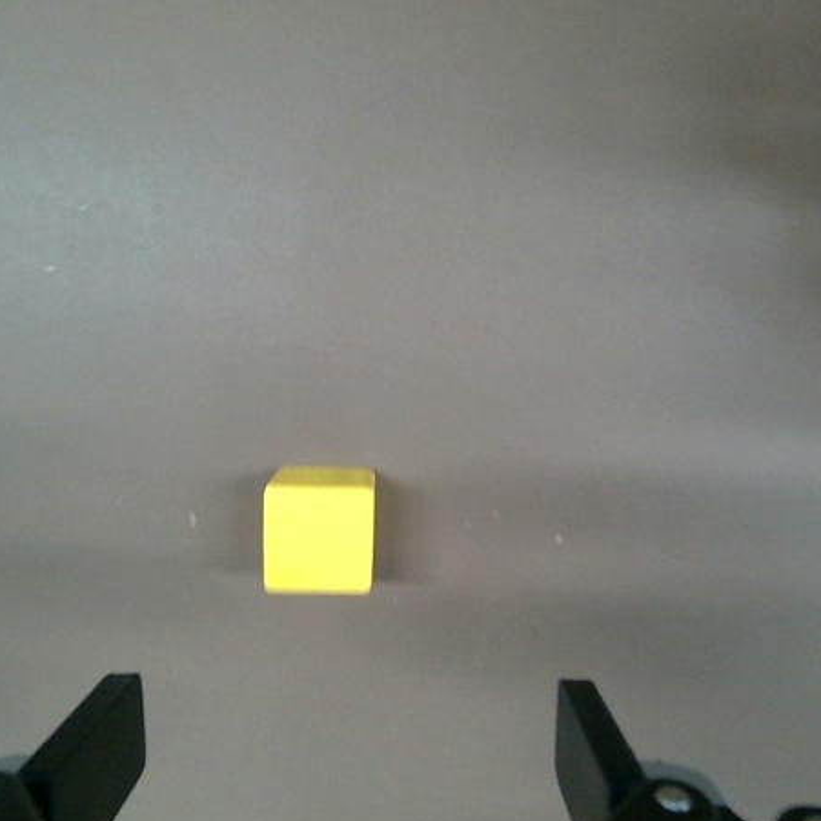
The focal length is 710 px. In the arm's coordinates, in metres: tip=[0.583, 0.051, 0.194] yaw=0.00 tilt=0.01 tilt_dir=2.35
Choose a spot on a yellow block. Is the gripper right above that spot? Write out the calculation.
Yellow block: pixel (319, 508)
Where the gripper would land: (381, 512)
Offset right in the image ~ -0.026 m
Offset up in the image ~ 0.013 m
Image right, in the arm's axes = (cos(yaw), sin(yaw)) = (cos(0.00), sin(0.00)) = (1.000, 0.000)
Image up, in the arm's axes = (-sin(yaw), cos(yaw)) = (0.000, 1.000)
Move = offset right * image right + offset up * image up = -0.026 * (1.000, 0.000) + 0.013 * (0.000, 1.000) = (-0.026, 0.013) m
Goal = tip + move = (0.583, 0.051) + (-0.026, 0.013) = (0.557, 0.064) m
Length of the move = sqrt((-0.026)**2 + 0.013**2) = 0.029 m
Lined up (within 0.02 m)? 0.029 >= 0.02, so no
